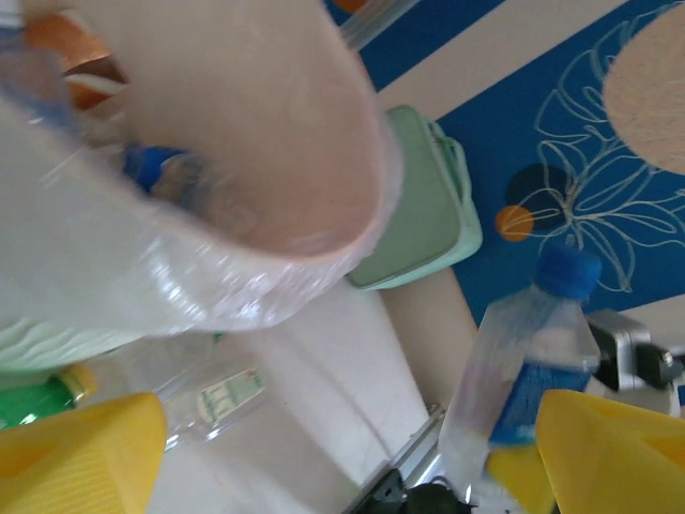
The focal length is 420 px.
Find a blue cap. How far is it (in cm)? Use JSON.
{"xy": [567, 272], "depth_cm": 21.5}
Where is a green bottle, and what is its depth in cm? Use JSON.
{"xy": [27, 404], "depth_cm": 28.7}
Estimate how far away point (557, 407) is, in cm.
8.5
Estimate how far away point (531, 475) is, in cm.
22.5
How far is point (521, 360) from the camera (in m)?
0.218
